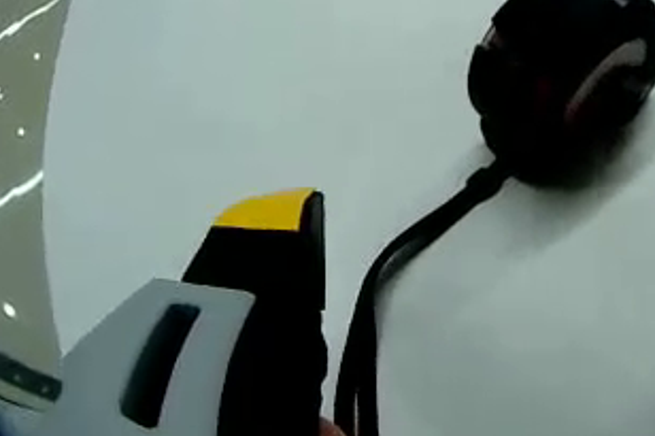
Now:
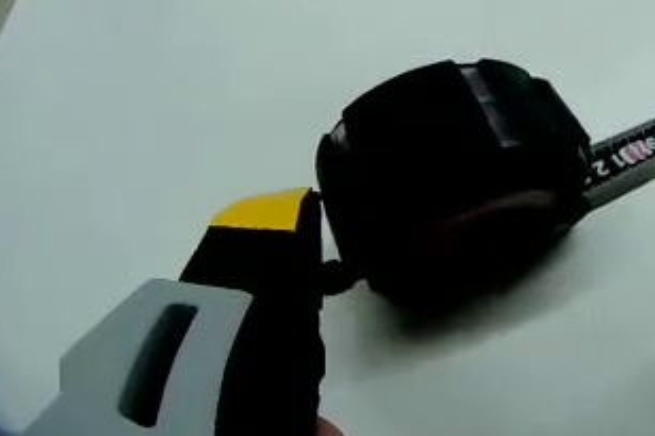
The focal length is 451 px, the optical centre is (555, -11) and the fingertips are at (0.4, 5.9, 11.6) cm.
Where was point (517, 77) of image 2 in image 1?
out of view
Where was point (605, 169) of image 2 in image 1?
out of view
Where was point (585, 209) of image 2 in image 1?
out of view
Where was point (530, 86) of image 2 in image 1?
out of view
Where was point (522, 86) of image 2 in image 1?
out of view
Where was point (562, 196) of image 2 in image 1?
[648, 56]
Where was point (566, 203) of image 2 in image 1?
[649, 65]
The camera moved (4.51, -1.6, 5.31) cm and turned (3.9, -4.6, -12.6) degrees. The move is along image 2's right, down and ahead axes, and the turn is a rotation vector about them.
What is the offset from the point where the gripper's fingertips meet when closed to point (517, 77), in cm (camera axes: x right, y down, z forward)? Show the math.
In image 1: out of view, so can't triangulate
Estimated depth ≈ 13.0 cm
Right of the camera = (x − centre x) × depth / focal length = (517 − 555) × 13.0 / 451 = -1.1 cm
Down from the camera = (y − centre y) × depth / focal length = (77 − (-11)) × 13.0 / 451 = 2.5 cm
From the fingertips = (right, down, depth) − fingertips = (-1.1, 2.5, 13.0) − (0.4, 5.9, 11.6) = (-1.5, -3.4, 1.4) cm
Between the fingers? no
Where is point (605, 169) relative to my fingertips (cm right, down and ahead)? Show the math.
In image 1: out of view, so can't triangulate
Estimated depth ≈ 18.8 cm
Right of the camera ≈ 2.2 cm
Down from the camera ≈ 7.9 cm
From the fingertips = (right, down, depth) − fingertips = (2.2, 7.9, 18.8) − (0.4, 5.9, 11.6) = (1.8, 2.0, 7.2) cm
Between the fingers? no
